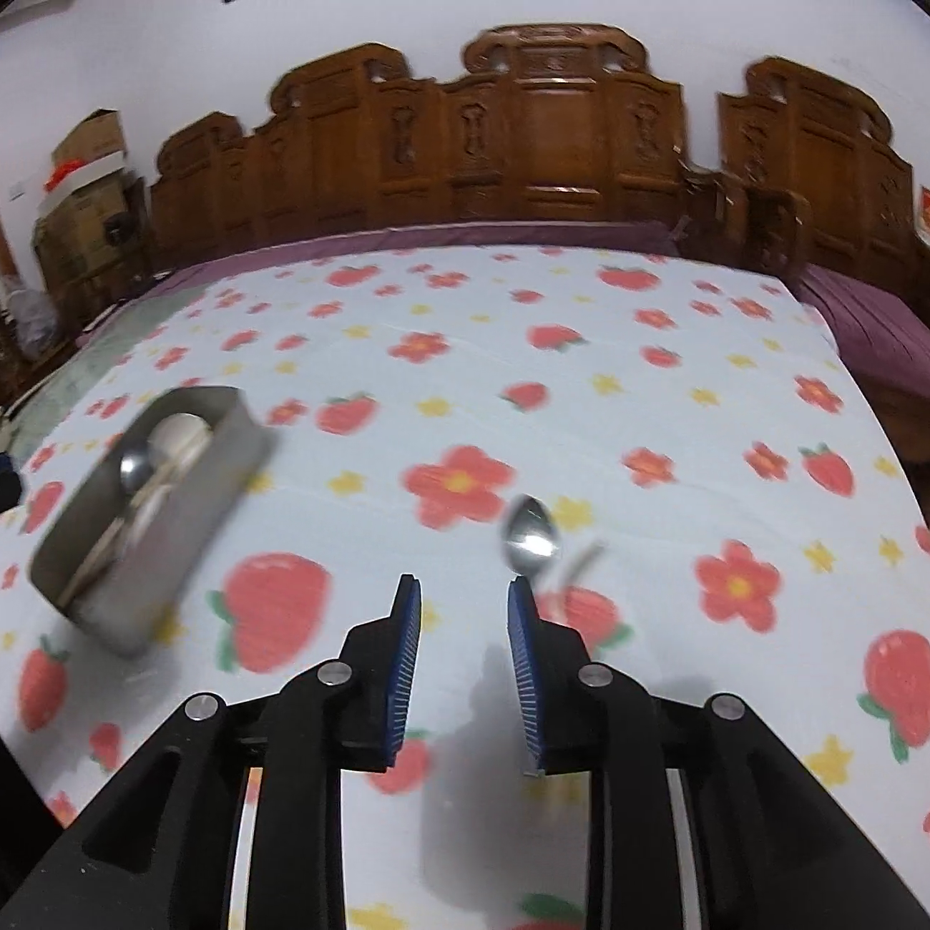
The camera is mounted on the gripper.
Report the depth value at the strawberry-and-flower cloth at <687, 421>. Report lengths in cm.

29.4 cm.

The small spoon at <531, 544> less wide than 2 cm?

No.

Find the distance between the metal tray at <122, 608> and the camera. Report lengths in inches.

7.6 in.

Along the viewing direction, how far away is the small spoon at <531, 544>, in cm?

23.5 cm.

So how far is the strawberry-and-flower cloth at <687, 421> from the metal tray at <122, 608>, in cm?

39.5 cm.

